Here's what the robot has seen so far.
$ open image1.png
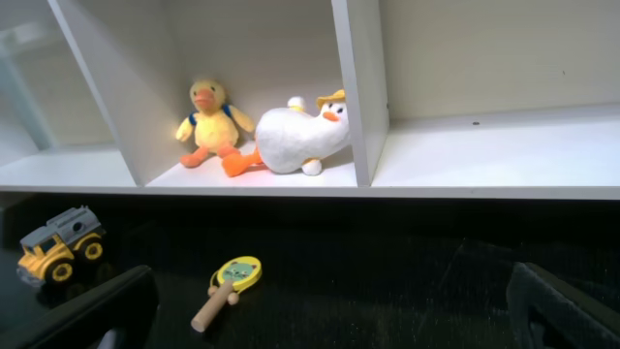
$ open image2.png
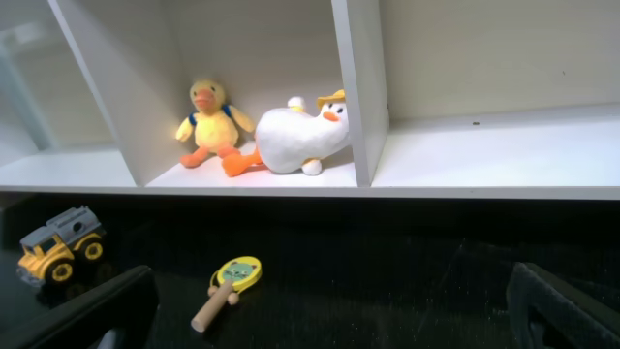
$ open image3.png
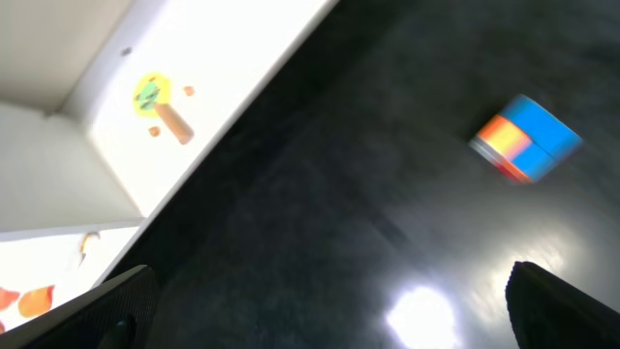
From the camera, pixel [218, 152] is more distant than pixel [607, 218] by 133 mm.
